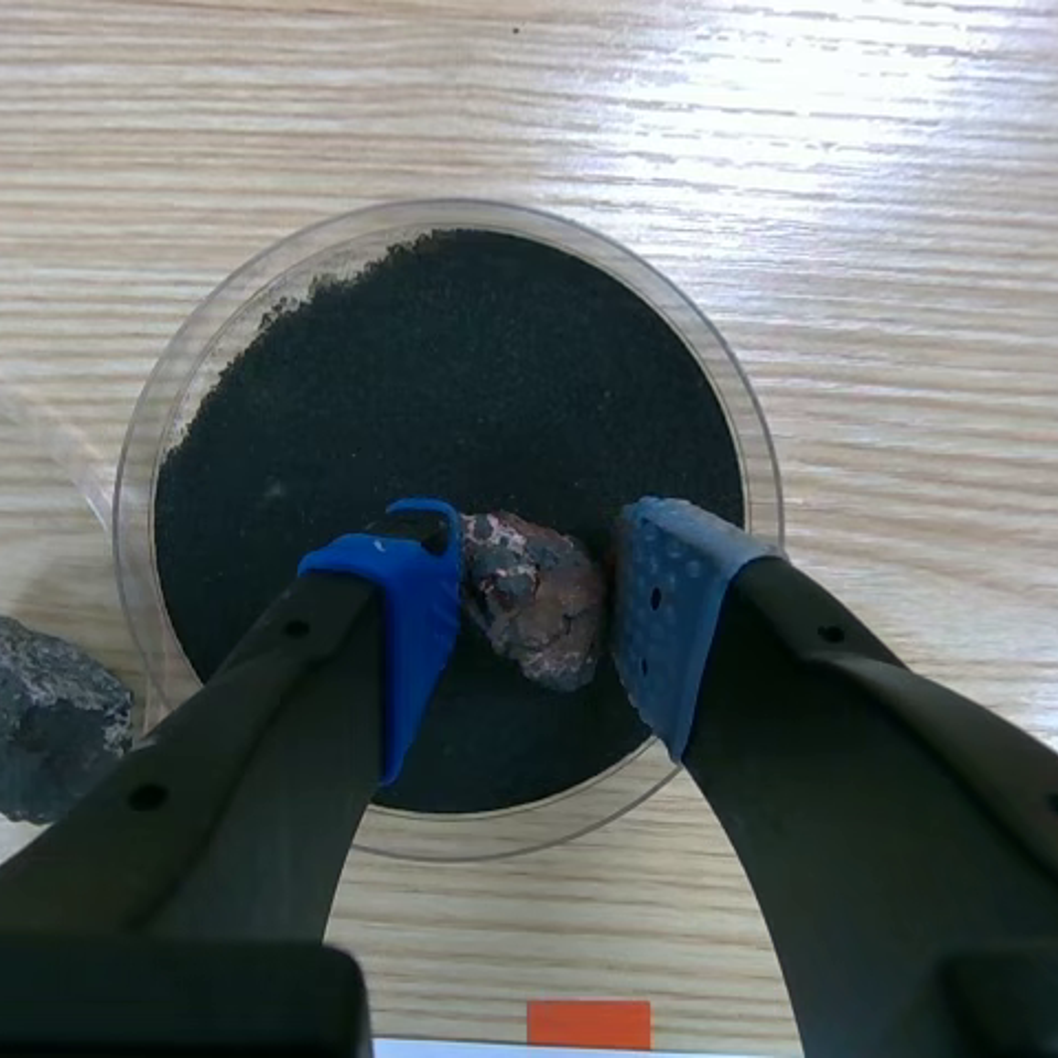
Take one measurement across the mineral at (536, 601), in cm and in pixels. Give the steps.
Actual size ≈ 2.4 cm
Edges: (463, 601), (602, 601)
Apparent size = 602 - 463 = 139 px
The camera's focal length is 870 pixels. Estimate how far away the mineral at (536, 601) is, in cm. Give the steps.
Depth = focal length · actual size / apparent size = 870 · 2.4 / 139 = 15.0 cm
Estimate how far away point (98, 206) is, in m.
0.13
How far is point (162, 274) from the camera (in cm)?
13.0
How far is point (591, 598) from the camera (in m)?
0.15
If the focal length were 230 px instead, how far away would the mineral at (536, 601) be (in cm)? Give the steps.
Depth = focal length · actual size / apparent size = 230 · 2.4 / 139 = 4.0 cm
